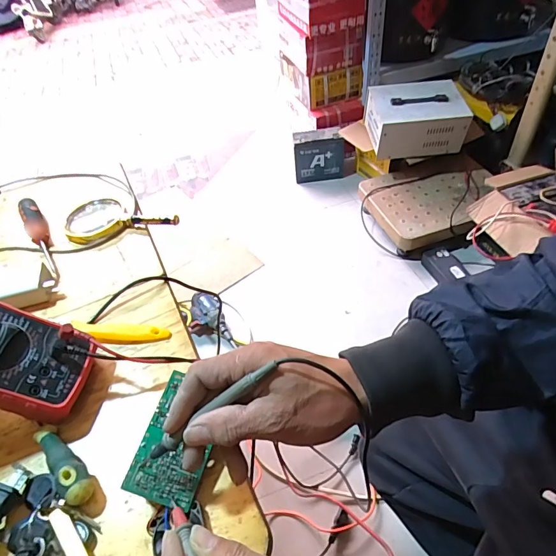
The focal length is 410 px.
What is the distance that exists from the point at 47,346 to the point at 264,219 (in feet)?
3.572

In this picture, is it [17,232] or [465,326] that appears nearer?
[465,326]

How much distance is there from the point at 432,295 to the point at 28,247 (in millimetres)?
531

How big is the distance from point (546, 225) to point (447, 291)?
0.829 m

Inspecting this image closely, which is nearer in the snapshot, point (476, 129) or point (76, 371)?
point (76, 371)

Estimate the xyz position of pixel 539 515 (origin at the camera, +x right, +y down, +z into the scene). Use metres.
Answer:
(0.251, 0.228, 0.394)

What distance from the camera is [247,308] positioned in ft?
3.851

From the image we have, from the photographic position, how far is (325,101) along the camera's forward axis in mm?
1481

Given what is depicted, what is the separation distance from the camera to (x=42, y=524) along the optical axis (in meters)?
0.323

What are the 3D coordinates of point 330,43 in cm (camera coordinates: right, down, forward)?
(16.7, -74.5, 130.5)

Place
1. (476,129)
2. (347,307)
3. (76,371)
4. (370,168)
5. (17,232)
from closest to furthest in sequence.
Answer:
(76,371), (17,232), (347,307), (476,129), (370,168)

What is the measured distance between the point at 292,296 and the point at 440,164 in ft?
2.145

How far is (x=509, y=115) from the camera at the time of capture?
1.278 m

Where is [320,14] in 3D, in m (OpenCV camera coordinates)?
(0.125, -0.776, 1.208)

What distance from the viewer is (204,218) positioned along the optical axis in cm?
140.1

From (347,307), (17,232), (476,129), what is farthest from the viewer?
(476,129)

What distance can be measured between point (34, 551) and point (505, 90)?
1534 millimetres

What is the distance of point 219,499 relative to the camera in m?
0.335

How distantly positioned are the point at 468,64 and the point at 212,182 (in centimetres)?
98.6

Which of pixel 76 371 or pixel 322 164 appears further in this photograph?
pixel 322 164

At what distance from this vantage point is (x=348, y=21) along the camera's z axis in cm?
125.9

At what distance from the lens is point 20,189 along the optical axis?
65.7 cm

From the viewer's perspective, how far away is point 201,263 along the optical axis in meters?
1.281
